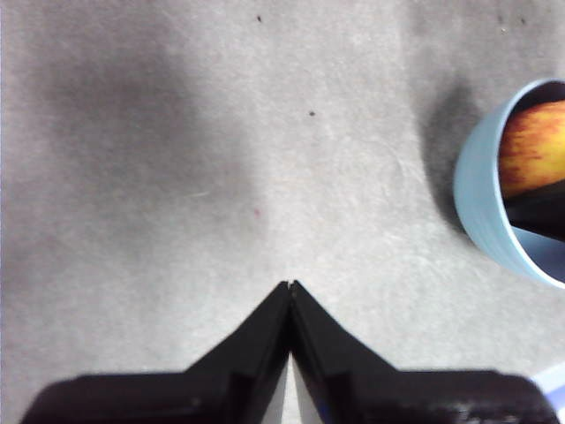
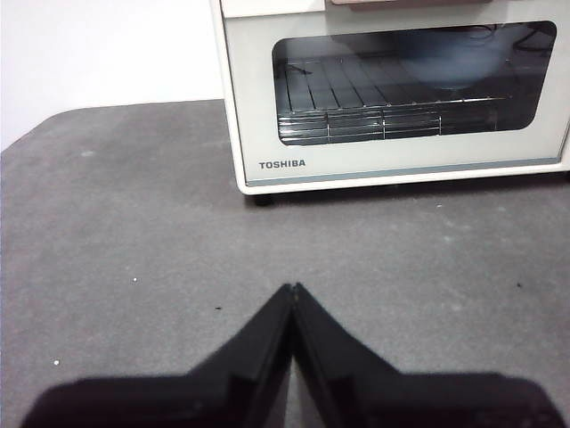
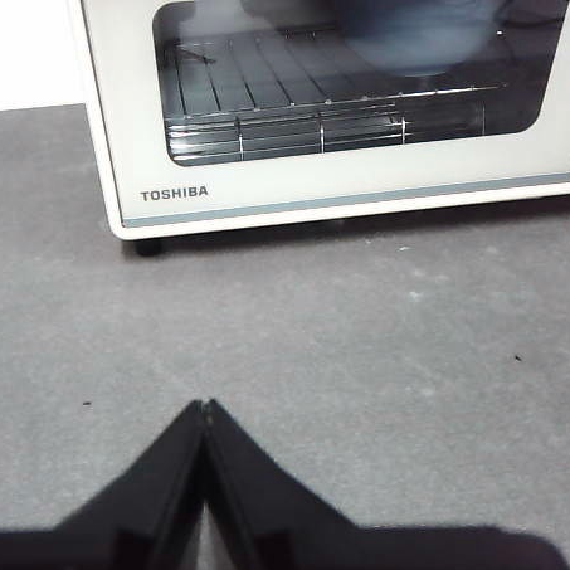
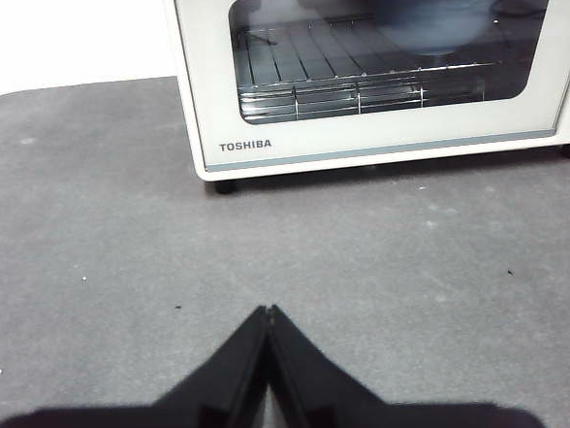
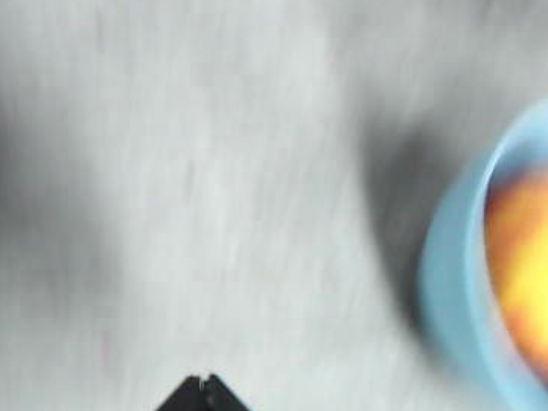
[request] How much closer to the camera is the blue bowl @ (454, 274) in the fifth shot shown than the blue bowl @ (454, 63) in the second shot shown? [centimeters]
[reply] 9.4 centimetres
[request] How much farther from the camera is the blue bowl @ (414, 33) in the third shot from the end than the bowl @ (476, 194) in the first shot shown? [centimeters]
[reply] 9.4 centimetres
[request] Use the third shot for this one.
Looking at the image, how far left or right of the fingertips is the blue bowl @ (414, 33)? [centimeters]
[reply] 11.5 centimetres to the right
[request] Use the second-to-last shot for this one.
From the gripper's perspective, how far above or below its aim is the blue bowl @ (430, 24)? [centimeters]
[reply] 9.8 centimetres up
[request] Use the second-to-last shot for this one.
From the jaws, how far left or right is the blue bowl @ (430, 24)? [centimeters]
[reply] 11.6 centimetres to the right
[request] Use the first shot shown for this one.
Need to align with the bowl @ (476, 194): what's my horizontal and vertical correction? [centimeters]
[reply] 10.1 centimetres to the right, 0.5 centimetres up
